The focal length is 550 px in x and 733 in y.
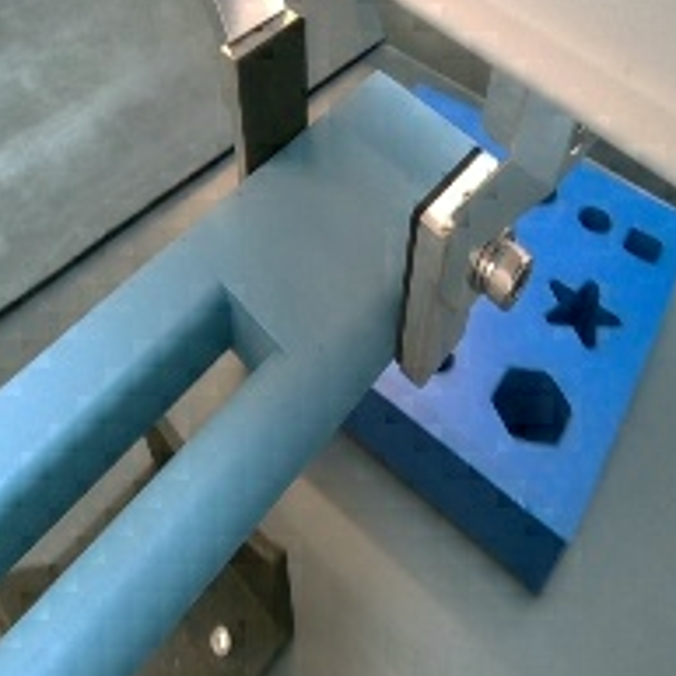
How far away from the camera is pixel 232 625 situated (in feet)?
0.925

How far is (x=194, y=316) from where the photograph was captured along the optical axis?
12.7cm

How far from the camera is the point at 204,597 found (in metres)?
0.289

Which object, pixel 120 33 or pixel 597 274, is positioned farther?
pixel 120 33

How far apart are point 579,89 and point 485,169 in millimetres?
41

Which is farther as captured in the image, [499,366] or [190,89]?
[190,89]

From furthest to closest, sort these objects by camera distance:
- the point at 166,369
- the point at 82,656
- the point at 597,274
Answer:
the point at 597,274 > the point at 166,369 > the point at 82,656

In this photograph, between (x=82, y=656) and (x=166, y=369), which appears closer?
(x=82, y=656)

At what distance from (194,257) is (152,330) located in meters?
0.018

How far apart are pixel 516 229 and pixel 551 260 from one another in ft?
0.100

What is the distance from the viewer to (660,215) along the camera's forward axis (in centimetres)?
38.7

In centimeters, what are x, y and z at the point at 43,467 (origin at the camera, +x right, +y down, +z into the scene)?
(-6.0, 2.0, 10.8)

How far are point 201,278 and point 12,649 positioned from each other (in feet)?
0.226

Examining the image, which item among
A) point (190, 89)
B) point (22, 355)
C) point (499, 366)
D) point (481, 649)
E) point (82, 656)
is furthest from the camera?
point (190, 89)

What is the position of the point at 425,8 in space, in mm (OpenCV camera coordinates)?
(13, -37, 83)

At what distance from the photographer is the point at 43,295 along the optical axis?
0.415m

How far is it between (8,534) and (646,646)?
0.305 m

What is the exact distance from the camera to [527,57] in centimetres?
7.5

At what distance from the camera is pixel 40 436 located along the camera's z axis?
108 millimetres

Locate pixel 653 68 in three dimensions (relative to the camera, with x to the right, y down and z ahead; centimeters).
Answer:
(3.6, -2.3, 6.4)

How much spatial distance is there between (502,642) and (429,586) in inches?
1.69

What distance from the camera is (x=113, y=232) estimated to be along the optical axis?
451 millimetres

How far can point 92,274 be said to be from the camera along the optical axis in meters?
0.427
